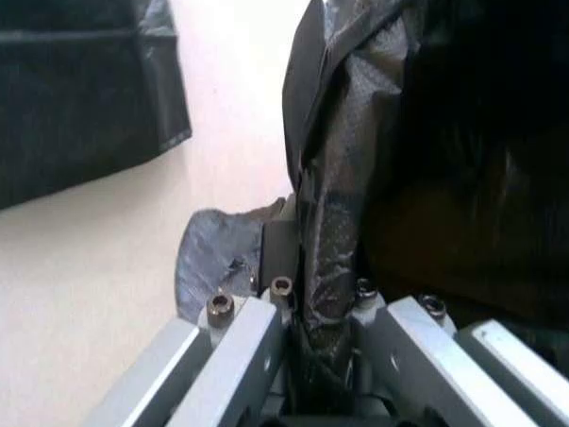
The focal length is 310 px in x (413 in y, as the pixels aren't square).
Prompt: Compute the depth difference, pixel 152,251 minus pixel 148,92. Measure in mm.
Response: 118

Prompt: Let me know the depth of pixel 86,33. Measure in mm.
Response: 322

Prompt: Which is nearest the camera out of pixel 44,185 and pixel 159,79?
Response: pixel 44,185

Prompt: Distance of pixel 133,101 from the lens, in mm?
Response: 372

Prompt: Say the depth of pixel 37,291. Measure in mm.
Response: 375

